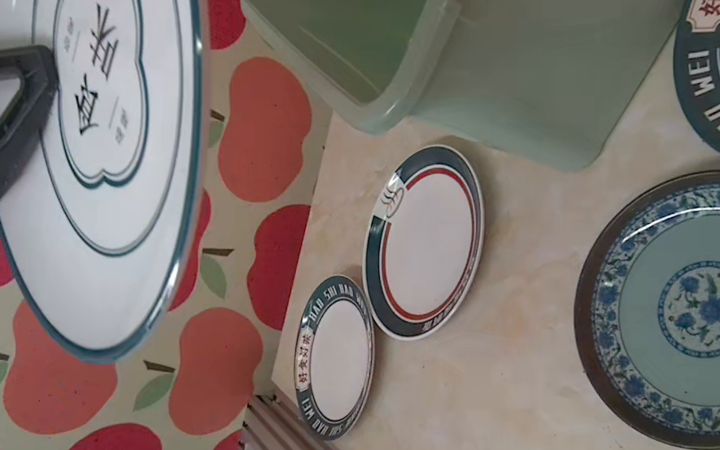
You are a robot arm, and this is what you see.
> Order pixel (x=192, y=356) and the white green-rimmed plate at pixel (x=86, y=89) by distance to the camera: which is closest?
the white green-rimmed plate at pixel (x=86, y=89)
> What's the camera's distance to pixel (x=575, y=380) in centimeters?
Estimated at 37.9 cm.
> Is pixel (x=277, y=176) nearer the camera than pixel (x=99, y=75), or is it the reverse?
The closer one is pixel (x=99, y=75).
